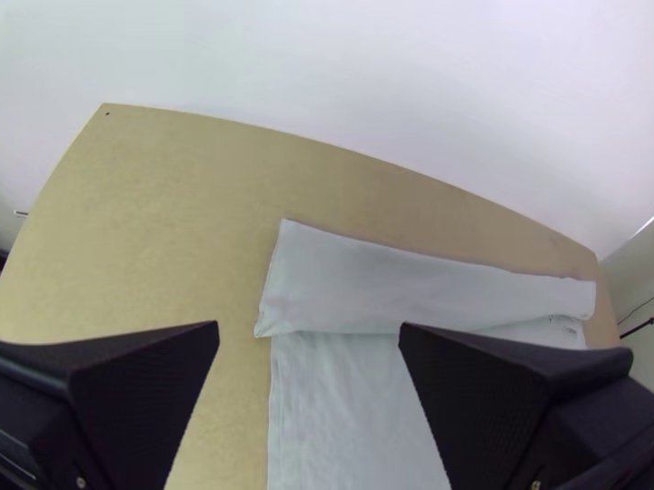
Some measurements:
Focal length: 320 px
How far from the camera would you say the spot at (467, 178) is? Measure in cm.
51.9 centimetres.
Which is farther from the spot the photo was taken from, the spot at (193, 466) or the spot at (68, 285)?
The spot at (68, 285).
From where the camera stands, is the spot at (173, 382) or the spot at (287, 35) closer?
The spot at (173, 382).
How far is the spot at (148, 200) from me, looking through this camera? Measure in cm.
30.2 centimetres.
